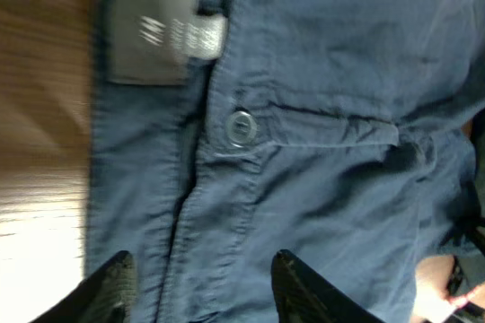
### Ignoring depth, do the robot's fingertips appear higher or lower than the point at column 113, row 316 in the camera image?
higher

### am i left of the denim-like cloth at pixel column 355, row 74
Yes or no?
yes

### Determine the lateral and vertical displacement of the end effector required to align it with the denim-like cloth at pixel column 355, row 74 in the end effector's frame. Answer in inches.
right: 4.2 / up: 1.5

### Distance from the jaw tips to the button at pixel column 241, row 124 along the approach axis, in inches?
3.0

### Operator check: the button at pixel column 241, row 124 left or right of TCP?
right

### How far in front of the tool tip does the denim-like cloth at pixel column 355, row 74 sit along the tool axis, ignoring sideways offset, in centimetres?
14.0

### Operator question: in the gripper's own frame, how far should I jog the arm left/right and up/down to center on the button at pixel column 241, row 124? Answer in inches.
right: 0.8 / up: 0.9

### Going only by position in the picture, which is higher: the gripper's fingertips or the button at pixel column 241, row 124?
the button at pixel column 241, row 124

